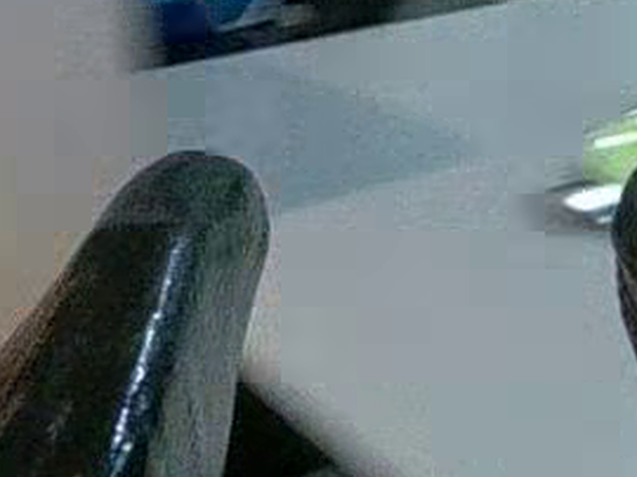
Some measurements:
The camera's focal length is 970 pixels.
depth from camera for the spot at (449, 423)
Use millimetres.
Estimated at 429 mm.

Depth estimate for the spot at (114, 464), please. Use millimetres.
It's about 63 mm away.

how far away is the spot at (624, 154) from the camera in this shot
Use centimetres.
I'd say 67.4 cm.

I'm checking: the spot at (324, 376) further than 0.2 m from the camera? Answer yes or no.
Yes.

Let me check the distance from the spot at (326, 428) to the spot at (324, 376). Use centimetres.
That's roughly 3.5 cm.

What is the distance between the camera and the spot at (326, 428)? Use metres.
Maybe 0.435 m.

